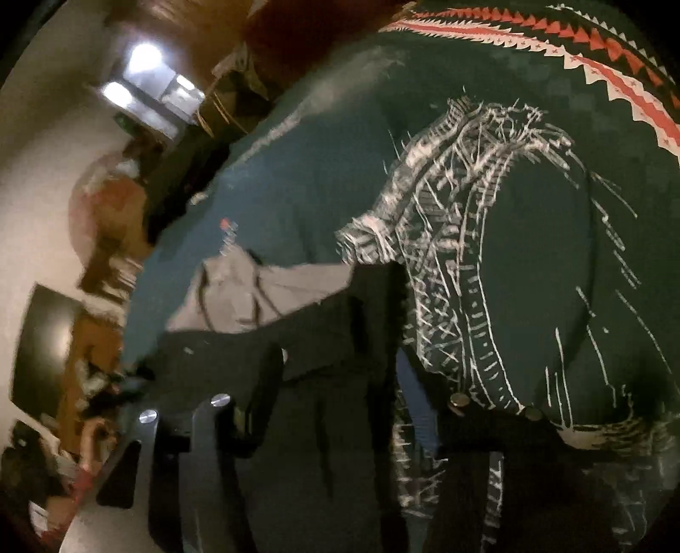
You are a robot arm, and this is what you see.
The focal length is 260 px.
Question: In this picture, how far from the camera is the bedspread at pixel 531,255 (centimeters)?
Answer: ~13.0cm.

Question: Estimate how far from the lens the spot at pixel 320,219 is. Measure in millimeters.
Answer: ~287mm.

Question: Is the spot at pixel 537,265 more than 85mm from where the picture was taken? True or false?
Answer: True.

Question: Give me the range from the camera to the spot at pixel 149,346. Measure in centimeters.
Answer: ~48.9cm.

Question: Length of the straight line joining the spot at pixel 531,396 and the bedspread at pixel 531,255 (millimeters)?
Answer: ~84mm.

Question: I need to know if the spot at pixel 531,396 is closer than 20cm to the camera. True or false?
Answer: True.

